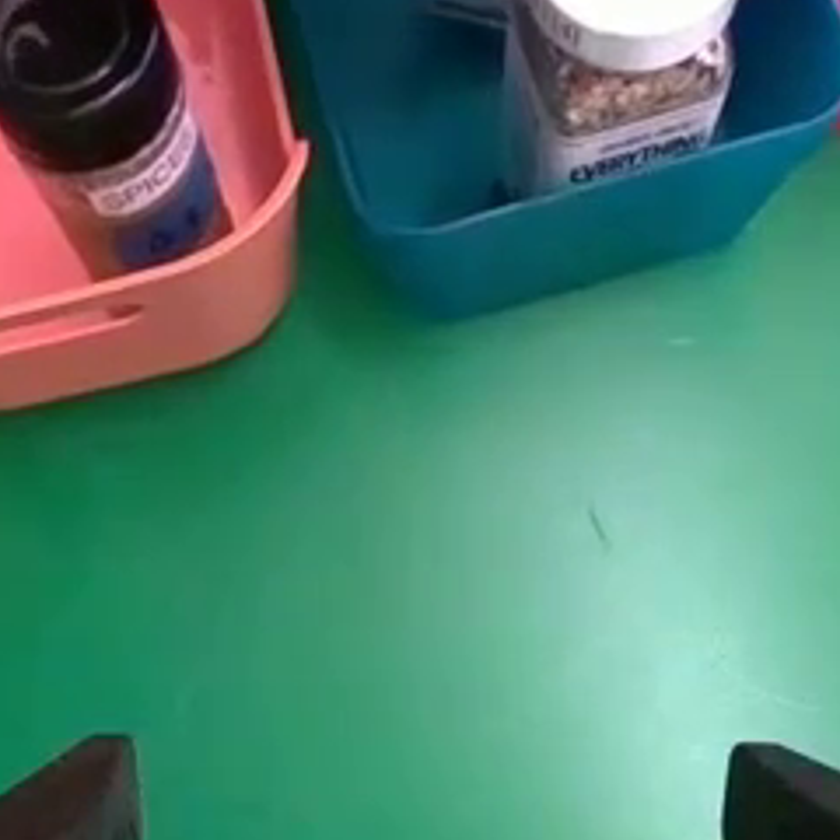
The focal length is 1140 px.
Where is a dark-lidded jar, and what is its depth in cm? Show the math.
Pixel: (64, 40)
Endpoints: (7, 141), (178, 79)
Size in pixels = sqrt((178 - 7)^2 + (141 - 79)^2) = 182 px
Physical size ≈ 4.0 cm
Depth = focal length * physical size / size in pixels = 1140 * 4.0 / 182 = 25.1 cm
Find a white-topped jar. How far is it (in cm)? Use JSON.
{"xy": [617, 36], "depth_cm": 23.4}
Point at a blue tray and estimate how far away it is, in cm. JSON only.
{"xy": [477, 253], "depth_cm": 29.1}
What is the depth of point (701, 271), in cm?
33.2
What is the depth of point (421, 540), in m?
0.324
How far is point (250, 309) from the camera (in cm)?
30.8
